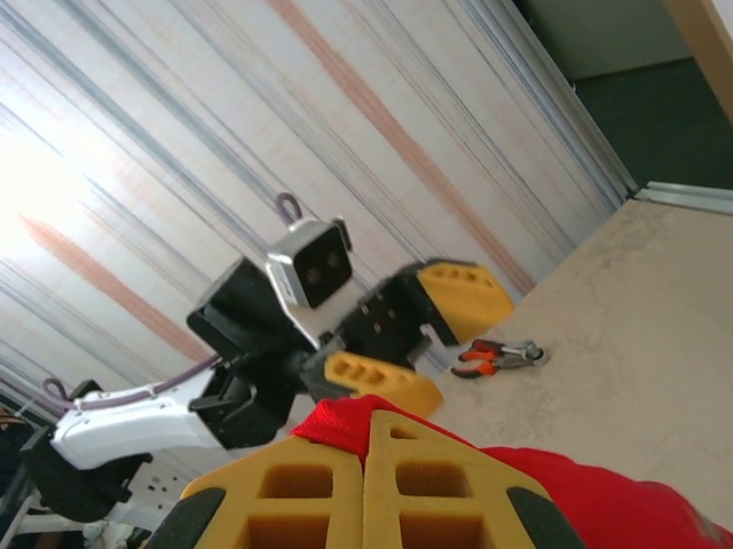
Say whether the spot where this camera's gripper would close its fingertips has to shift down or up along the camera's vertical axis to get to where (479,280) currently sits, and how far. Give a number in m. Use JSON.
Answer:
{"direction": "up", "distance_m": 0.028}

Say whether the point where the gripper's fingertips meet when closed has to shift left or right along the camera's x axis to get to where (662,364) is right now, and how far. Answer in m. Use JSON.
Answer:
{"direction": "right", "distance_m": 0.352}

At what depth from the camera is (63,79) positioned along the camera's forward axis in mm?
664

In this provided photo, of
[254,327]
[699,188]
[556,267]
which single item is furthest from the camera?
[556,267]

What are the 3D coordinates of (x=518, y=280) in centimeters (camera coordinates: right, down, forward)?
(29.9, 1.8, 87.3)

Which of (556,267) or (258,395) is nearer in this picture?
(258,395)

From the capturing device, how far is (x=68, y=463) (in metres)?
0.448

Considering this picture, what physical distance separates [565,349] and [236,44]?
26.54 inches

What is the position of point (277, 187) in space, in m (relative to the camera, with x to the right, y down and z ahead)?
(-0.145, -0.143, 0.760)

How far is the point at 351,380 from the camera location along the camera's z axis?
0.231m

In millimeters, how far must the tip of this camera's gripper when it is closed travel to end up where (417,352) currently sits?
226

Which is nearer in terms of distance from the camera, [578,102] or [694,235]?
[694,235]

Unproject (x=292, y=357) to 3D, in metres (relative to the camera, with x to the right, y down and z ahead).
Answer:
(-0.054, 0.065, 0.343)

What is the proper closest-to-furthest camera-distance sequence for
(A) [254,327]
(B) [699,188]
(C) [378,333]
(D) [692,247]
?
(C) [378,333]
(A) [254,327]
(D) [692,247]
(B) [699,188]

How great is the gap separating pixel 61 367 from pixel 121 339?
0.403ft

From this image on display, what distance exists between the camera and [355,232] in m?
0.801

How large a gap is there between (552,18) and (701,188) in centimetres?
301.5

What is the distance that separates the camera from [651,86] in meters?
2.656

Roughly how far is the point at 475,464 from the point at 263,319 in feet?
0.910

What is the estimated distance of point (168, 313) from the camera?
2.606 ft

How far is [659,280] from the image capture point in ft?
2.026

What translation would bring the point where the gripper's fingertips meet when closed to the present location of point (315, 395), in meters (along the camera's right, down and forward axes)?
(-0.026, 0.032, 0.146)

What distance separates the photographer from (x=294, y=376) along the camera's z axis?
0.347 metres

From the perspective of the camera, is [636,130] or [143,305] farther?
[636,130]

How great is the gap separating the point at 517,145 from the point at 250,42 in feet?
1.563

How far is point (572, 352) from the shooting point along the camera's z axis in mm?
639

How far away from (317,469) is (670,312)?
63.7 centimetres
